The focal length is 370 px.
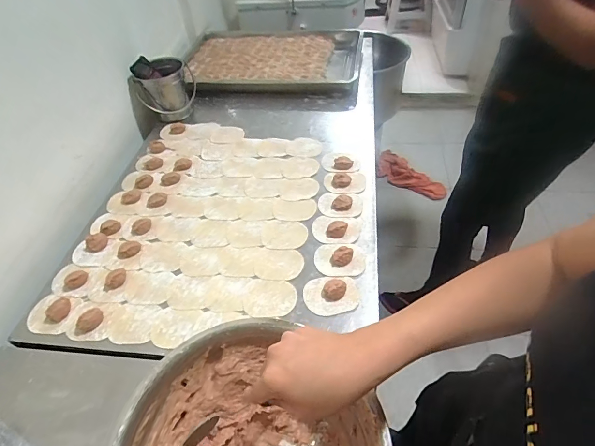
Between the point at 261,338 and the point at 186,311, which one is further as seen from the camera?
the point at 186,311

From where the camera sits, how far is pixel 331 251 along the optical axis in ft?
2.21

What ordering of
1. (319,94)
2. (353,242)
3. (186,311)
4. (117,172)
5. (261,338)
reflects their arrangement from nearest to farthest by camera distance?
(261,338) → (186,311) → (353,242) → (117,172) → (319,94)

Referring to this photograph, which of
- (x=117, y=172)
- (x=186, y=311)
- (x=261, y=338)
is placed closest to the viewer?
(x=261, y=338)

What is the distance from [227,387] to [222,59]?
1083 millimetres

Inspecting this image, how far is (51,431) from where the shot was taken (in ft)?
1.71

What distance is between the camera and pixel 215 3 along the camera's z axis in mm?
1448

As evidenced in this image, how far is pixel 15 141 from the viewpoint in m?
0.72

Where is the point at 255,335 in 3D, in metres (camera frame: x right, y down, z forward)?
(-0.053, 0.144, 0.469)

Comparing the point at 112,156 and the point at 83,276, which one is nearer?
the point at 83,276

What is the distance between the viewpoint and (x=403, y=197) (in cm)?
190.8

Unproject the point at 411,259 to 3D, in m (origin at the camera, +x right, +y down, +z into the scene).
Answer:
(0.514, 0.165, 1.656)

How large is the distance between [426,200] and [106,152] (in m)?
1.51

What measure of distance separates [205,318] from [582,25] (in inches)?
34.43

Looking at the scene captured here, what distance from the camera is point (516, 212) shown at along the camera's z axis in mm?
1155

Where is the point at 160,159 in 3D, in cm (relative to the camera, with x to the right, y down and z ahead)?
(-33.5, -15.4, 89.8)

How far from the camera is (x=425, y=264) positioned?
1.63 m

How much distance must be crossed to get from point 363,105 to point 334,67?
28.0 cm

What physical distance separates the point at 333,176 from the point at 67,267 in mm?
559

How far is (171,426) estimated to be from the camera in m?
0.44

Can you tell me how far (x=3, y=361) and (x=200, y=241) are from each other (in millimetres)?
361

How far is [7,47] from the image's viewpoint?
73.2 cm

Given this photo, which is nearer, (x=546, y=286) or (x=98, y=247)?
(x=546, y=286)
